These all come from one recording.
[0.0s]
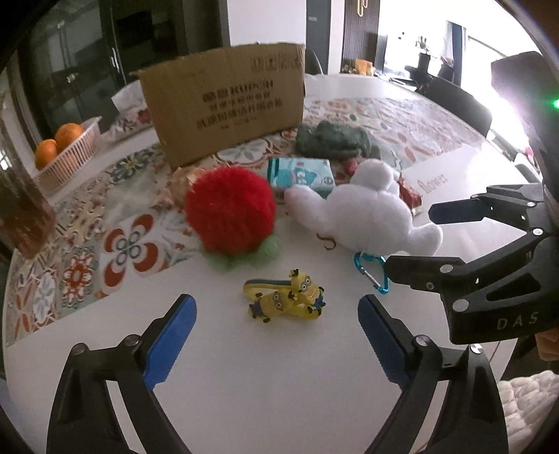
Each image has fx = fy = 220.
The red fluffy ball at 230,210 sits six inches from the camera.
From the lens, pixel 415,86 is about eighty-eight inches away.
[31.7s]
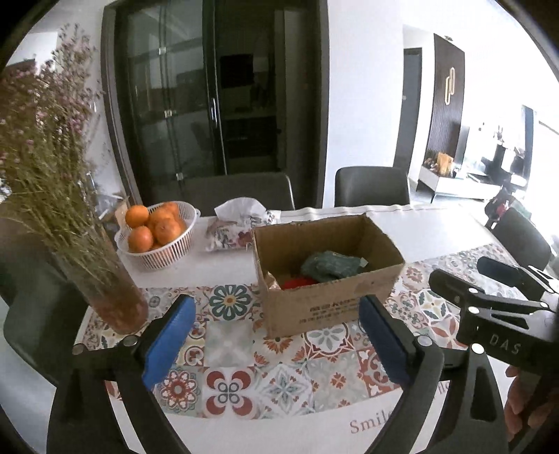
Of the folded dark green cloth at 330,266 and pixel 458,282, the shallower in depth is pixel 458,282.
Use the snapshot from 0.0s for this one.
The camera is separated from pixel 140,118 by fourteen inches.
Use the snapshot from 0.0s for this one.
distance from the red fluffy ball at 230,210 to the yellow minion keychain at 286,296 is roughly three inches
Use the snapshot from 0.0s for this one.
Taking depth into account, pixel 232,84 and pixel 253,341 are eleven inches apart.
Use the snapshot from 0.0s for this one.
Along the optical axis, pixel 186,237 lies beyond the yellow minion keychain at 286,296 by three inches.
